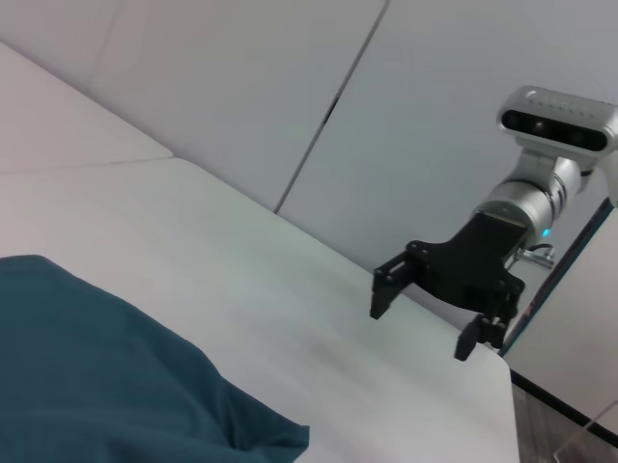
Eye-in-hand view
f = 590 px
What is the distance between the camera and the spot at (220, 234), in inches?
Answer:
It's 28.7 inches away.
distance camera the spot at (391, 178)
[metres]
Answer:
That's 0.855 metres.
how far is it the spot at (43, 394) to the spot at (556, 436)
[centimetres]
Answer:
Approximately 206.3 centimetres.
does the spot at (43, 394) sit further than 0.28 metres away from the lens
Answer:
yes
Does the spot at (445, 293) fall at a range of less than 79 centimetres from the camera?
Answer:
yes
